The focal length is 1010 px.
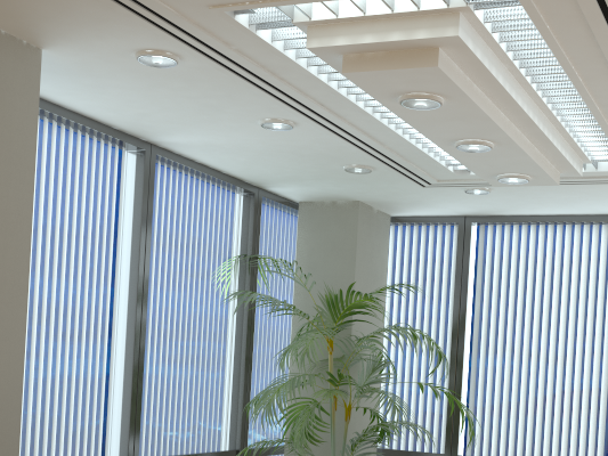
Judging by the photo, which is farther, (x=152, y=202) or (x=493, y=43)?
(x=152, y=202)

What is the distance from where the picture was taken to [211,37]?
4.95 m

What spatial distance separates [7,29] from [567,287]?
574cm

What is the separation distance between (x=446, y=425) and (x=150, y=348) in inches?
126

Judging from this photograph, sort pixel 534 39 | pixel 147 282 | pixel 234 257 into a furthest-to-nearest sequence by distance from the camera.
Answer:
pixel 234 257 > pixel 147 282 > pixel 534 39

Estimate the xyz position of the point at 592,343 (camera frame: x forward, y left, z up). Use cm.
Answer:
(900, -262, -104)

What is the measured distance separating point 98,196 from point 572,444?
4786 millimetres

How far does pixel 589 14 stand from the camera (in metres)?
4.29

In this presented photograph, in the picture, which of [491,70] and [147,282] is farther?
[147,282]

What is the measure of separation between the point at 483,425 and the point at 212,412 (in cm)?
270

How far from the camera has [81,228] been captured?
6804mm

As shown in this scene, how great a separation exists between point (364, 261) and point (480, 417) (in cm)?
184

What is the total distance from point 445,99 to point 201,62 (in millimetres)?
1280

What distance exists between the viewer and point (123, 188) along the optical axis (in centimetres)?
732

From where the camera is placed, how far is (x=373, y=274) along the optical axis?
9429 millimetres

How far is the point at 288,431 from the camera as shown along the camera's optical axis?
908cm

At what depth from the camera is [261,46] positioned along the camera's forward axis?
199 inches

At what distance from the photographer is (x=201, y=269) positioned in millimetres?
8224

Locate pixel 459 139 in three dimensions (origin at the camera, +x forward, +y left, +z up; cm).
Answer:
(585, -89, 50)

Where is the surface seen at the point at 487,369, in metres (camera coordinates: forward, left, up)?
(9.38, -1.74, -1.33)

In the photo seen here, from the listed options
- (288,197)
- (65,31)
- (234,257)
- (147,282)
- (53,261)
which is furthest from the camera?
(288,197)

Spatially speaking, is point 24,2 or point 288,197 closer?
point 24,2

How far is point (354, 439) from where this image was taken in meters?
9.01
